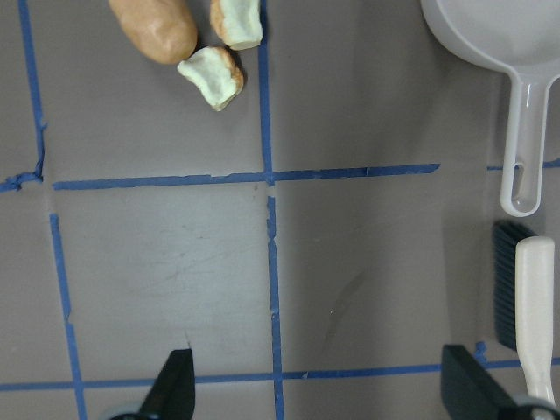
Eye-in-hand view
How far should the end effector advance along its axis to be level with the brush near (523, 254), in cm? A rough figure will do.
25 cm
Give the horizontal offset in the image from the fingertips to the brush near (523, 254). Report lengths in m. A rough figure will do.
0.23 m to the right
